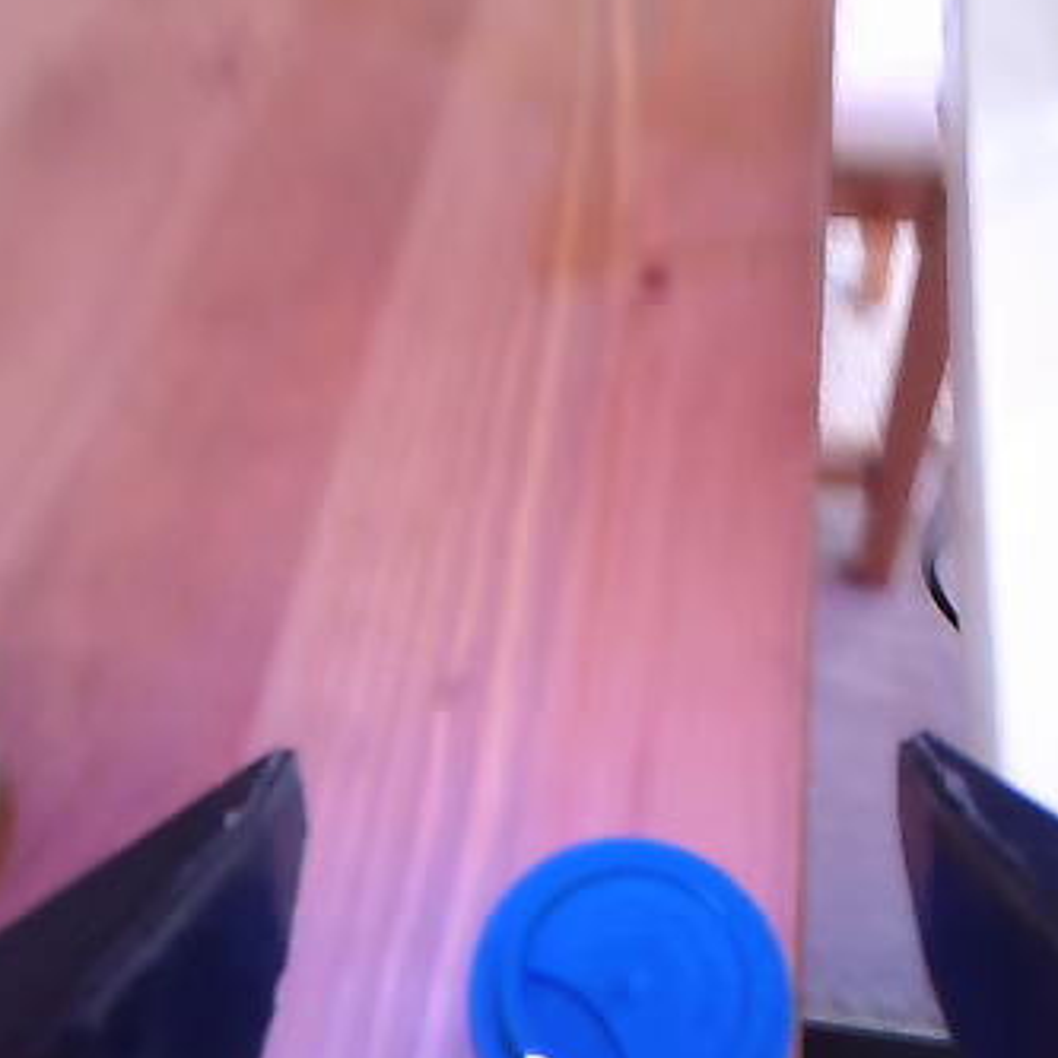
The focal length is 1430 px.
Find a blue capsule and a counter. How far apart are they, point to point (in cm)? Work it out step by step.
Blue capsule: at (630, 1005), depth ~ 15.8 cm
Counter: at (306, 173), depth ~ 30.5 cm
Gap in the image plane ~ 13.6 cm
Depth gap = 30.5 - 15.8 = 14.7 cm
Distance = sqrt(gap in the image plane**2 + depth gap**2) = sqrt(13.6**2 + 14.7**2) = 20.0 cm
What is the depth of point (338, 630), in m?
0.23
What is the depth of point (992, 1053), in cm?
10.4
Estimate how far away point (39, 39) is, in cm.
33.0
